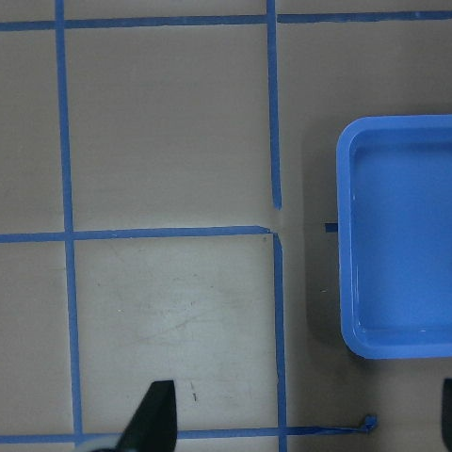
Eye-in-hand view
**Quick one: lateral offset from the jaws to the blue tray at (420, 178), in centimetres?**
right 15.0 cm

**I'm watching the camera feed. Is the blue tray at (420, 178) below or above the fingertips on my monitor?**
above

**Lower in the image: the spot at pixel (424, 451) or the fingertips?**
the spot at pixel (424, 451)

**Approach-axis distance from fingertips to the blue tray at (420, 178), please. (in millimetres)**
356 mm

